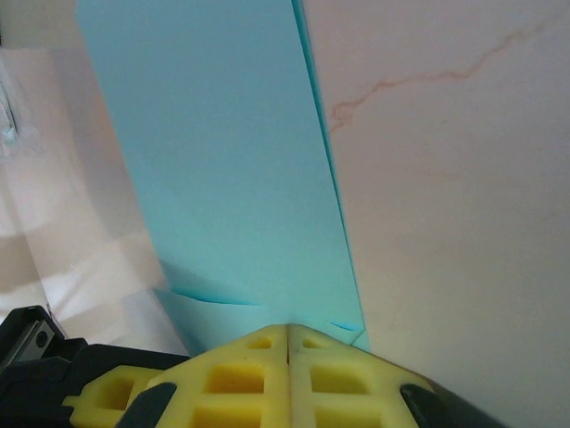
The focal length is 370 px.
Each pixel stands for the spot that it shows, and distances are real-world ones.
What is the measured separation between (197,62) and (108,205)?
0.390 feet

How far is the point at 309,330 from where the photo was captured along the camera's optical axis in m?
0.086

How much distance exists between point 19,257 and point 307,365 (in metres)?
0.740

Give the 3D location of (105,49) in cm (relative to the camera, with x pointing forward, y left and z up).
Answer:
(13.0, 6.5, 5.9)

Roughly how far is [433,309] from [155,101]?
0.319 ft

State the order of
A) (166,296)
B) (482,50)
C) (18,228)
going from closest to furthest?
(482,50) < (166,296) < (18,228)

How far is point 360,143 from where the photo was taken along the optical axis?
2.45 inches

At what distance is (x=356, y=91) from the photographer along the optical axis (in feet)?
0.197

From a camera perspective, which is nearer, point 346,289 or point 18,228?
point 346,289

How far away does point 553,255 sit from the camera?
1.81 inches

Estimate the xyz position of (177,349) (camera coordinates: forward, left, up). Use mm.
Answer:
(170, 50, -64)

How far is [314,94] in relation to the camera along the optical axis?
0.217ft

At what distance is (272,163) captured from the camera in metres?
0.080

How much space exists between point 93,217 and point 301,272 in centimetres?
17.6

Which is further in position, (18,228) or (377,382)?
(18,228)

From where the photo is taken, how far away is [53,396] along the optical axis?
0.355ft

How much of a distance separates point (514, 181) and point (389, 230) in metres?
0.021

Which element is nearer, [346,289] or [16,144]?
[346,289]

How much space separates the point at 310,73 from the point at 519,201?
4.0cm

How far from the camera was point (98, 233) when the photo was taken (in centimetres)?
21.7

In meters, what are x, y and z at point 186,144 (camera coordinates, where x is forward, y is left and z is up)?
(0.106, 0.029, 0.020)

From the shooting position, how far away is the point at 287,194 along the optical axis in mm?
79

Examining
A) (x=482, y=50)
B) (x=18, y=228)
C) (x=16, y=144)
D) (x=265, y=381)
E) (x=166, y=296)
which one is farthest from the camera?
(x=18, y=228)
